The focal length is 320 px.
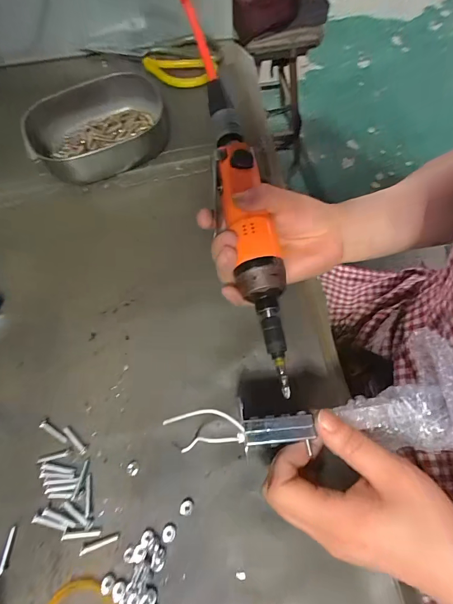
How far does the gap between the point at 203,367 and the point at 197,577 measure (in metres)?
0.15

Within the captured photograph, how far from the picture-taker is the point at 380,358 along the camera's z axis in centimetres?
32.7

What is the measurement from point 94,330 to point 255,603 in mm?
245

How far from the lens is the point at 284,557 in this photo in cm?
22.5

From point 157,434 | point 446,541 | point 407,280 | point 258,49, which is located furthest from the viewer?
point 258,49

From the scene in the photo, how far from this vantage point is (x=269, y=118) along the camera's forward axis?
1.26 meters

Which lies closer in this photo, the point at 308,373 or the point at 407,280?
the point at 308,373

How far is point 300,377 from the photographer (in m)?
0.27

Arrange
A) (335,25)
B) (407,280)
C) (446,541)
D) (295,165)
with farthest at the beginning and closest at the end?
(335,25) → (295,165) → (407,280) → (446,541)

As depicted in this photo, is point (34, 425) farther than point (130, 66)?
No

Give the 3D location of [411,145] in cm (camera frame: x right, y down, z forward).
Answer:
(80.0, -67.9, 138.2)

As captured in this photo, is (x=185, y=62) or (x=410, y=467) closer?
(x=410, y=467)

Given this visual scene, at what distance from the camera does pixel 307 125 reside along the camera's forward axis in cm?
143.2

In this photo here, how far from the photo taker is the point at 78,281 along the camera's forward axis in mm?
336

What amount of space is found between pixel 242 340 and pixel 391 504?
6.19 inches

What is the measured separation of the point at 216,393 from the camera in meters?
0.28

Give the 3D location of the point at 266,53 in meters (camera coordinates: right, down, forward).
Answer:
(0.121, -0.748, 0.964)

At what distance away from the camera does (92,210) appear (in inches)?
14.44

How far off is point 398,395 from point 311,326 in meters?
0.09

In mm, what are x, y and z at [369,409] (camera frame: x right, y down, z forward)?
(96, 72, 214)

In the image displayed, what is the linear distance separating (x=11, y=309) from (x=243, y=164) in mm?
267

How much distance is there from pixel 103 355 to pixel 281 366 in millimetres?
165

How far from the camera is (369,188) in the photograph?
1.35m
